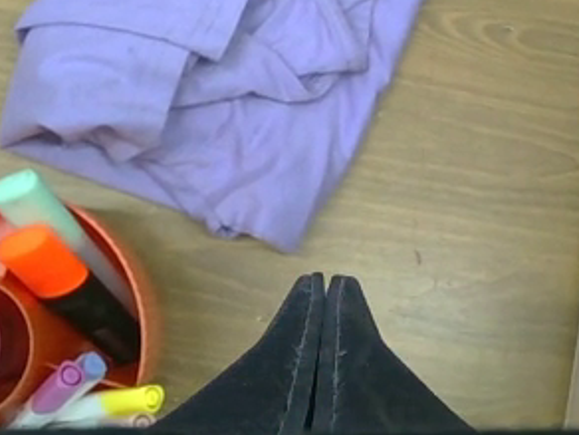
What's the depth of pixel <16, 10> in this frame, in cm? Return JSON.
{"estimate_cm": 47.4}
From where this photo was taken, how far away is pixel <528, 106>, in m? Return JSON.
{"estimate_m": 0.477}
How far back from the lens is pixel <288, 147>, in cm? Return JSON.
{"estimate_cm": 44.1}
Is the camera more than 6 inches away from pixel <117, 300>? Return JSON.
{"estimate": true}
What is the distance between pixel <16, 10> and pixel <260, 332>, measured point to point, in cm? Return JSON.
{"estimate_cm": 23.9}
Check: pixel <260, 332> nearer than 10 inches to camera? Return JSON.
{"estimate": false}
